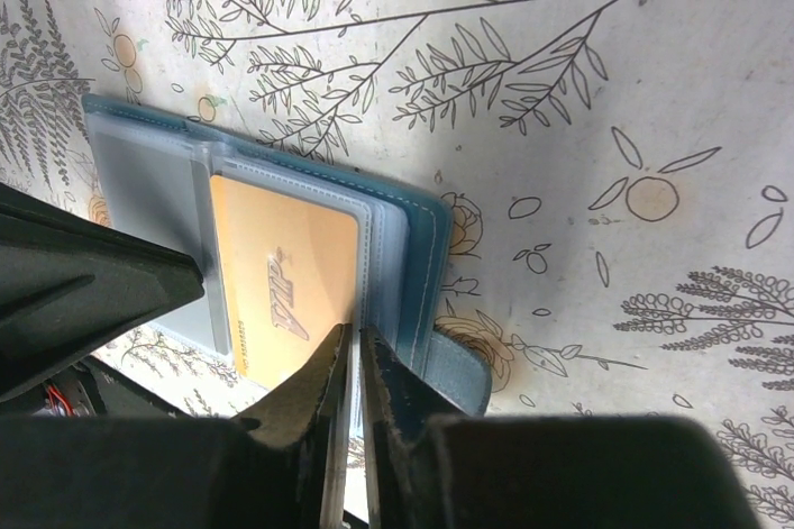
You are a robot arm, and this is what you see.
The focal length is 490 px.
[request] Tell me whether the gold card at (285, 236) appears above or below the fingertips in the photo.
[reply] above
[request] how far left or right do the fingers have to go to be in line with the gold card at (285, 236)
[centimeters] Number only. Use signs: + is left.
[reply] +2.2
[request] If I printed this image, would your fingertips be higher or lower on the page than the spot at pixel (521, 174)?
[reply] lower
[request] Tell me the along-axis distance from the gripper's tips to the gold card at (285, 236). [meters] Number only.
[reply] 0.024
